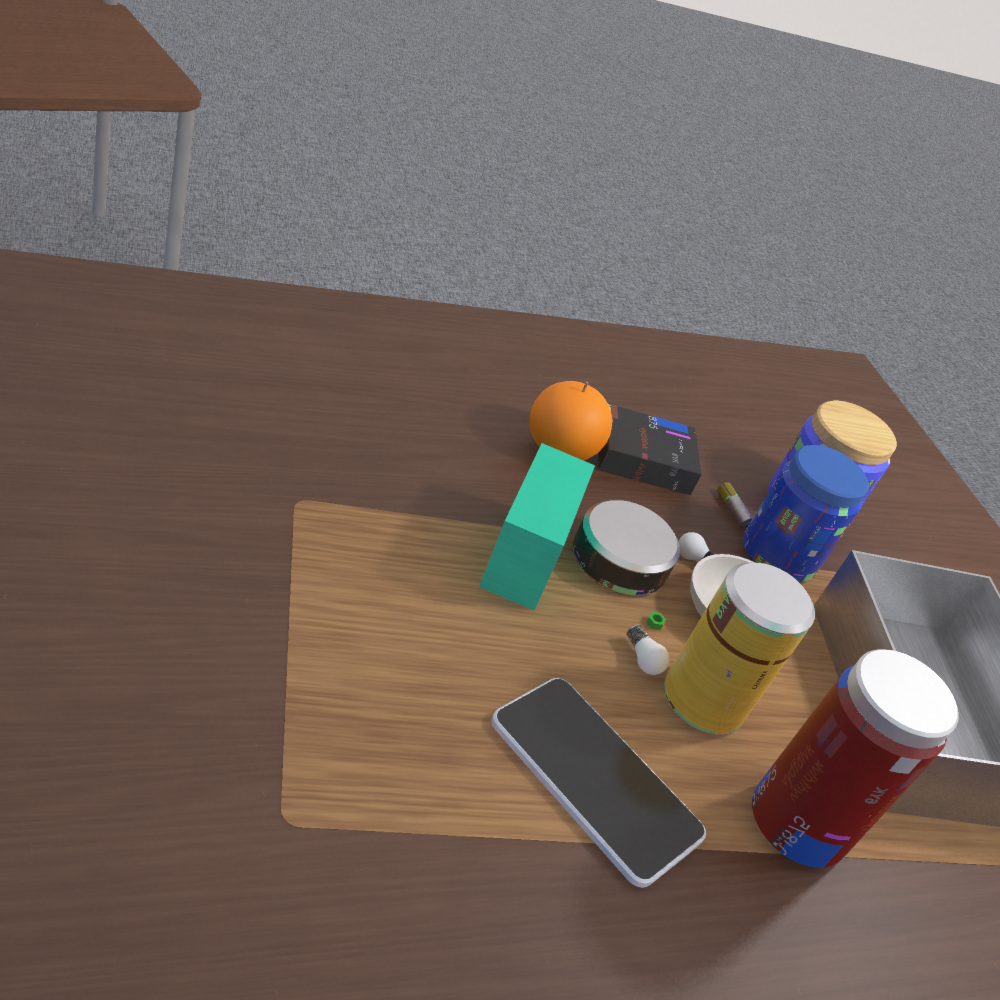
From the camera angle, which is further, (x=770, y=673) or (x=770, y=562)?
(x=770, y=562)

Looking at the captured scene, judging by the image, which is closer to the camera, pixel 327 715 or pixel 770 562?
pixel 327 715

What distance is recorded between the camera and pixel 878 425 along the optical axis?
1.002 metres

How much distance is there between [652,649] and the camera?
0.815 metres

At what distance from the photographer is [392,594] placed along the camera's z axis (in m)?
0.812

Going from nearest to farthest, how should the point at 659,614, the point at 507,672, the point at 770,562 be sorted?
the point at 507,672, the point at 659,614, the point at 770,562

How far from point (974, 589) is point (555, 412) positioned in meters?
0.393

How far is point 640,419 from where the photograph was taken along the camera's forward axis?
1.039m

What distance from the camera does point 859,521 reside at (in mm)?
1066

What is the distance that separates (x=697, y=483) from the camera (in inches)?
40.74

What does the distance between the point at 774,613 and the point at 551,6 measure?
4.413m

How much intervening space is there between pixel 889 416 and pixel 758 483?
275mm

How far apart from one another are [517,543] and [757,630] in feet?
0.617

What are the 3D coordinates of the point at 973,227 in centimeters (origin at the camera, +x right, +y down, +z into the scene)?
(175.4, -101.0, 401.1)

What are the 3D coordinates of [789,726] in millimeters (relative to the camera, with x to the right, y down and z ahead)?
(222, 173, 828)

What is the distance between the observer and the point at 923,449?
47.60 inches

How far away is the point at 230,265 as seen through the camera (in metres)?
2.389
